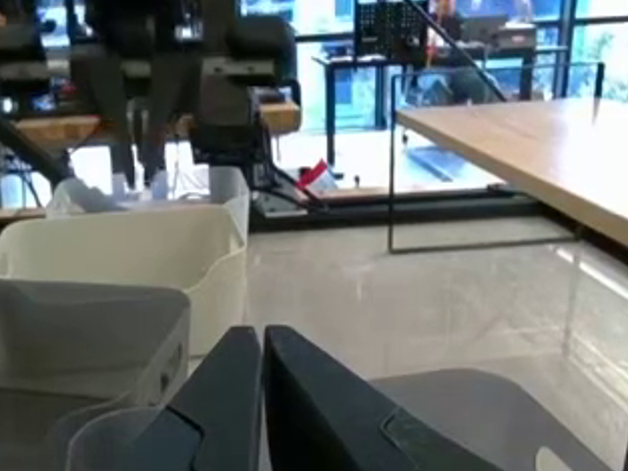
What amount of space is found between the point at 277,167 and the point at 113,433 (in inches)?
20.85

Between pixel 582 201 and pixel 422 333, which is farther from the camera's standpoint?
pixel 422 333

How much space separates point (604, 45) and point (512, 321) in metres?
3.22

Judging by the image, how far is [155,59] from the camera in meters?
0.37

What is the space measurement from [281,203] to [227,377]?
70.9 centimetres

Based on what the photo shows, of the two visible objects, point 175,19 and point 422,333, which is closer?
point 175,19

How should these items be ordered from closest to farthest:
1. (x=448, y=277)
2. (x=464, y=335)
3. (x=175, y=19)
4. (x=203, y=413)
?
1. (x=203, y=413)
2. (x=175, y=19)
3. (x=464, y=335)
4. (x=448, y=277)

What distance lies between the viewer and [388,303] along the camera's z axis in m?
0.59

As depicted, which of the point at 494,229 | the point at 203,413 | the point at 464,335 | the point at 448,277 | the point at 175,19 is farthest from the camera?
the point at 494,229

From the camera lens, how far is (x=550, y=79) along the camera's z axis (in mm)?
3446

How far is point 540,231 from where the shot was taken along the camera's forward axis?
771 mm

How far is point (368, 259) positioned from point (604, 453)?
1.063 ft

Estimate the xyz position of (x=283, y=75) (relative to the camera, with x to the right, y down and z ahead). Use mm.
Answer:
(-19, -97, 409)

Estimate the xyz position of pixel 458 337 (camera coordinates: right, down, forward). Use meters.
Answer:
(0.110, 0.080, 0.532)

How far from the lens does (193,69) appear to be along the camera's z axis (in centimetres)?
37.0

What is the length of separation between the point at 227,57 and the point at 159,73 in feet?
0.16

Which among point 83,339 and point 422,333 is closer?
point 83,339

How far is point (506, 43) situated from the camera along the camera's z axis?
3.37 metres

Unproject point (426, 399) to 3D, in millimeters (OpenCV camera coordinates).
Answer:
(50, 74, 306)

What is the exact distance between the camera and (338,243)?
2.409ft

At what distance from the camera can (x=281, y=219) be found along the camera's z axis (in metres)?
0.77

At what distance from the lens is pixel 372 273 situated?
652 millimetres

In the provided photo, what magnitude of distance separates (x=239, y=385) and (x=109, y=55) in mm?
316
